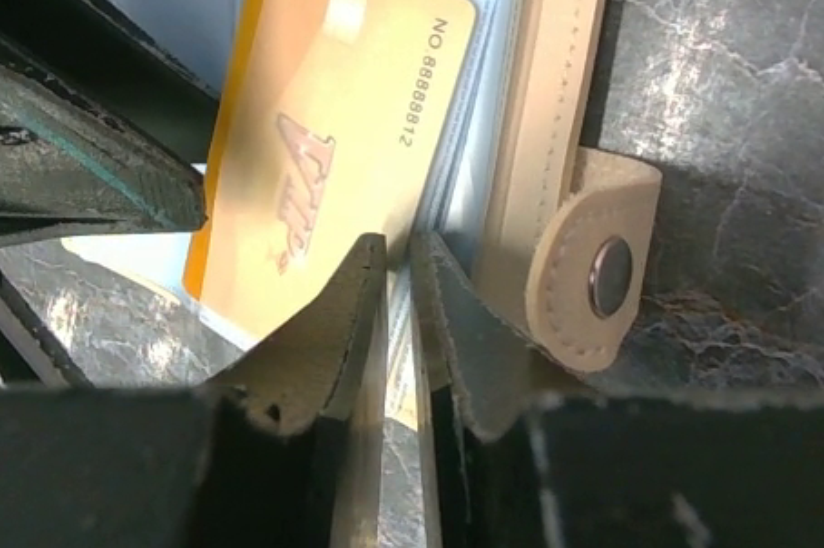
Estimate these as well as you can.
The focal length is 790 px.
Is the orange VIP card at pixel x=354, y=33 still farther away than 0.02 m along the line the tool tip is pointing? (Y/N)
Y
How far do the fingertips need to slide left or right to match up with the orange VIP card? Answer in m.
To be in line with the orange VIP card, the fingertips should slide 0.009 m to the left.
